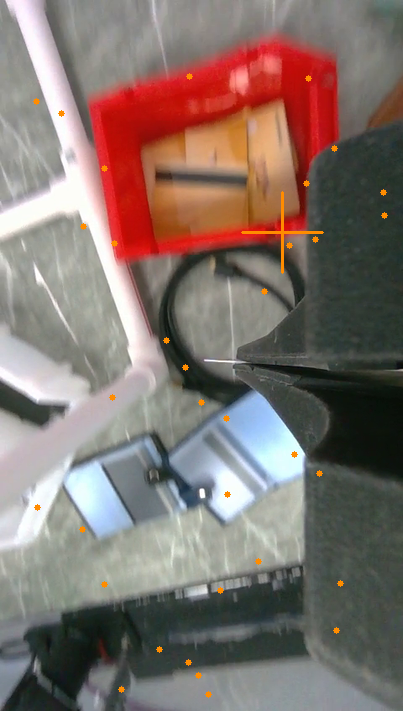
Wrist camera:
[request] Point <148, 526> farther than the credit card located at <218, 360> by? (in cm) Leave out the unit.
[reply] 8.2
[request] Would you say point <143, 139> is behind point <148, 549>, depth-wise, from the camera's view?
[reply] No
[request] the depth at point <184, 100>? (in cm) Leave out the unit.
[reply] 27.0
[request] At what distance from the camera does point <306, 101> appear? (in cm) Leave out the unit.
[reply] 27.1
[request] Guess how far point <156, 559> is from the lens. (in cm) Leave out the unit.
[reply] 46.2
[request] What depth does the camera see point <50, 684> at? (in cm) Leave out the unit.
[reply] 45.1
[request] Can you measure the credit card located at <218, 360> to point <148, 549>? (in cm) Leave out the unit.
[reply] 27.3
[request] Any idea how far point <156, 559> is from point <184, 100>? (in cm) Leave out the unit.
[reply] 49.6
